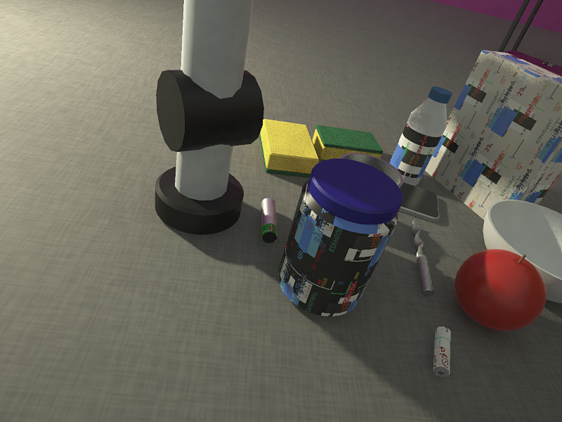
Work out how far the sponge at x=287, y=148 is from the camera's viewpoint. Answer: 57.9 centimeters, roughly.
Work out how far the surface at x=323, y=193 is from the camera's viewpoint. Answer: 32.1 centimeters, roughly.
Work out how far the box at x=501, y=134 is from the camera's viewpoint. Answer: 56.2 centimeters, roughly.
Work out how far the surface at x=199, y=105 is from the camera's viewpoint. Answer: 35.9 centimeters, roughly.
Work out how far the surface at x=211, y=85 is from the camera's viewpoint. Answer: 36.1 centimeters, roughly.
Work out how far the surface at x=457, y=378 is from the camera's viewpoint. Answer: 36.4 centimeters, roughly.
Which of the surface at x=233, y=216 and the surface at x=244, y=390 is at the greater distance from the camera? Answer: The surface at x=233, y=216 is deeper.
